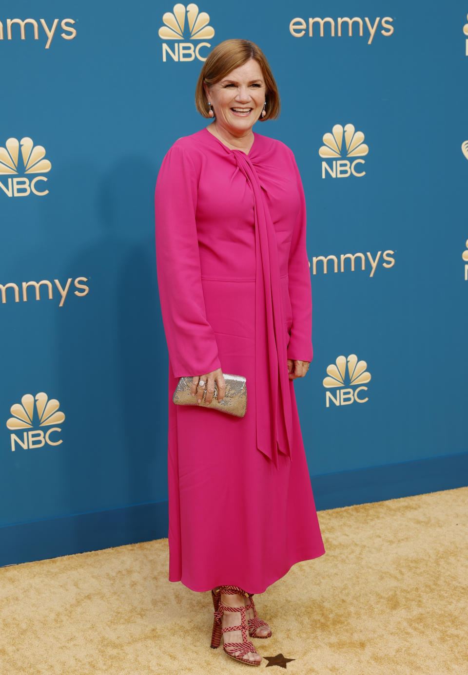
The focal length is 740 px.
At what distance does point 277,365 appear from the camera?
1912 millimetres

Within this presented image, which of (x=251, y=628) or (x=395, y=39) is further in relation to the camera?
(x=395, y=39)

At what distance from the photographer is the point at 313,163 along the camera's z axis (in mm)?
2721

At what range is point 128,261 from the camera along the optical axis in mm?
2557

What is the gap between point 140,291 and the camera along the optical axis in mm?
2594

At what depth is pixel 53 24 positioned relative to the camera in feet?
7.70

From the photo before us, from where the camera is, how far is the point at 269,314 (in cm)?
189

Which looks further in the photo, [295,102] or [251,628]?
[295,102]

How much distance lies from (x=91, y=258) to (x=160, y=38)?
76 cm

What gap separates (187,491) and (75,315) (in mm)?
865

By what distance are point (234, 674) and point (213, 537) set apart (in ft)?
1.17

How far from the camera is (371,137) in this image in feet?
9.12

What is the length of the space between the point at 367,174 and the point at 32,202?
4.04 ft

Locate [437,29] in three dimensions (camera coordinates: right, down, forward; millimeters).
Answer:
(765, -1157, 2799)

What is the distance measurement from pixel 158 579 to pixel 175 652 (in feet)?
1.41

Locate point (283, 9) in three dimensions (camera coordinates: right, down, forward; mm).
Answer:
(174, -1146, 2598)

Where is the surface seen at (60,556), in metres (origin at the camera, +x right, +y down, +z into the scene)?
(-0.61, 0.77, 2.62)

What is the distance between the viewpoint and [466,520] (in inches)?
111

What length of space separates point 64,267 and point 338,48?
1262 mm

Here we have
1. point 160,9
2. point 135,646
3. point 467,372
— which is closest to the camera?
point 135,646

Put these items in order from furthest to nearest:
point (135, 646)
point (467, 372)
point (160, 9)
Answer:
1. point (467, 372)
2. point (160, 9)
3. point (135, 646)

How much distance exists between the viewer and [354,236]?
283 centimetres
